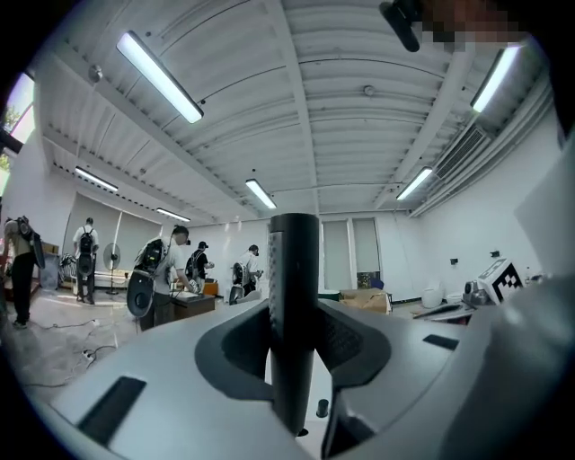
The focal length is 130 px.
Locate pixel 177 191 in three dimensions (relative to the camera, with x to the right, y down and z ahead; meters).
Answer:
(-2.973, -1.056, 2.882)

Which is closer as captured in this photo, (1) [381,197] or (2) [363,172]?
(2) [363,172]

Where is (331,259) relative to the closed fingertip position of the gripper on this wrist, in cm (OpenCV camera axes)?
(116.2, 72.8, 370.1)

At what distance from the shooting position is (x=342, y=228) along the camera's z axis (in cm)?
397.2

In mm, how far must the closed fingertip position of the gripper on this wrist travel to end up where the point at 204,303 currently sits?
1901

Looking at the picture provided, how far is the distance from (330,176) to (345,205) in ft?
4.817

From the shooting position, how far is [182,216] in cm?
380.8

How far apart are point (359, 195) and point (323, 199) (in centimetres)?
94.5

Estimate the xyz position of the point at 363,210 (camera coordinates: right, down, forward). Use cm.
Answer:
(205.5, -61.5, 361.4)

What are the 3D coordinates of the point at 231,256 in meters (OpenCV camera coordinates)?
(-2.048, 0.833, 4.403)

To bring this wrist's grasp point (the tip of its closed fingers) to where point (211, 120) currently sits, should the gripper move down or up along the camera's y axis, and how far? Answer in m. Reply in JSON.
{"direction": "up", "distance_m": 1.494}

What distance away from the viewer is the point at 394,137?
1479 mm

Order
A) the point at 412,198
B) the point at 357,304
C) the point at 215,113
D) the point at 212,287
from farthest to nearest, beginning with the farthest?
the point at 212,287 → the point at 412,198 → the point at 357,304 → the point at 215,113

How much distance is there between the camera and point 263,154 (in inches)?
79.16

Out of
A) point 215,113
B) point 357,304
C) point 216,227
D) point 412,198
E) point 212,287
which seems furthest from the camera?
point 216,227

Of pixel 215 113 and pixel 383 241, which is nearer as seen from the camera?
pixel 215 113

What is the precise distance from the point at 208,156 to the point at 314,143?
1.758 metres

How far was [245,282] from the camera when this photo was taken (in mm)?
2295

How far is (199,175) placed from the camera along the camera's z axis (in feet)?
6.913

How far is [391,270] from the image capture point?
3226mm

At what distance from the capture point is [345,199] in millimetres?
3451

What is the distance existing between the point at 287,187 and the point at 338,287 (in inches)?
117.25

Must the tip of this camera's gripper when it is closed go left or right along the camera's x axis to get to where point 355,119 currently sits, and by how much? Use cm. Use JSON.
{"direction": "right", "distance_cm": 80.6}

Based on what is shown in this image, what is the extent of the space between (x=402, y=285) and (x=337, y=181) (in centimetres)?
329.4

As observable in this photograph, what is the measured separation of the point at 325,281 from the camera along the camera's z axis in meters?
3.680

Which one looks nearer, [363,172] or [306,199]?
[363,172]

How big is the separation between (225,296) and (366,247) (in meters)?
4.470
